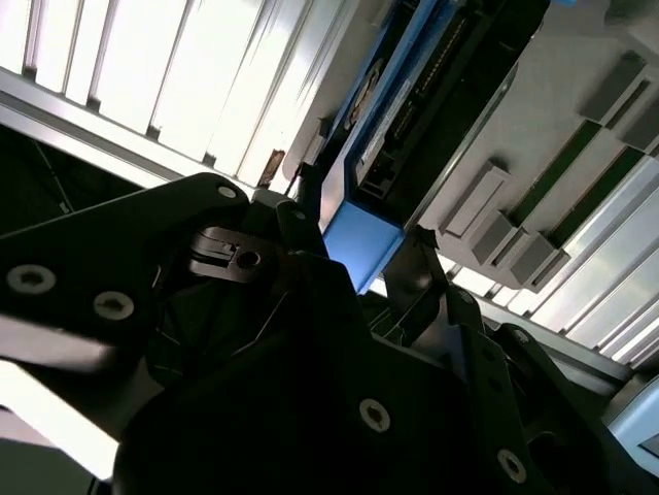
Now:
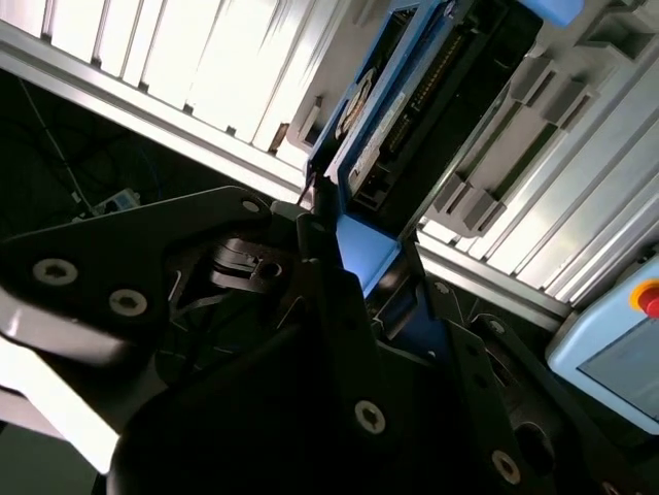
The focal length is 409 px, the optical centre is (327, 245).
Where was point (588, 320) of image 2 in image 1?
[657, 391]
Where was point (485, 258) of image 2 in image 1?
[529, 313]
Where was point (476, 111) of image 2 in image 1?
moved
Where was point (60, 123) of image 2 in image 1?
hidden
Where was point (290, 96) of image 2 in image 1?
[286, 117]
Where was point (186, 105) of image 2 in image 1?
[151, 128]
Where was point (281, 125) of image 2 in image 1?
[274, 153]
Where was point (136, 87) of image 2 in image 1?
[84, 106]
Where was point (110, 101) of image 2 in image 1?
[52, 124]
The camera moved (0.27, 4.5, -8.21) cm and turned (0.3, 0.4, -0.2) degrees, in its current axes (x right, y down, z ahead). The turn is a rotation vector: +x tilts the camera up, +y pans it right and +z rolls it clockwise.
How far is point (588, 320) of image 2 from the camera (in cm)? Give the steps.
In image 1: (657, 391)
Lens distortion: small
Corrected for the turn = (657, 391) rotated by (-0.3, -0.4, 0.2) degrees = (652, 394)
Shift in y = 394 - 320 = 74 px
Pixels from centre = 394 - 245 = 149 px
Depth = (focal length × move down - pixels from centre × move ahead) / shift = (409 × 4.5 - 149 × (-8.21)) / 74 = (1840.5 - (-1223.29)) / 74 = 3063.79 / 74 = 41.4 cm
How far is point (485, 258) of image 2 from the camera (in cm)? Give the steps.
In image 1: (529, 313)
Lens distortion: small
Corrected for the turn = (529, 313) rotated by (-0.3, -0.4, 0.2) degrees = (525, 316)
Shift in y = 316 - 258 = 58 px
Pixels from centre = 316 - 245 = 71 px
Depth = (focal length × move down - pixels from centre × move ahead) / shift = (409 × 4.5 - 71 × (-8.21)) / 58 = (1840.5 - (-582.91)) / 58 = 2423.41 / 58 = 41.8 cm
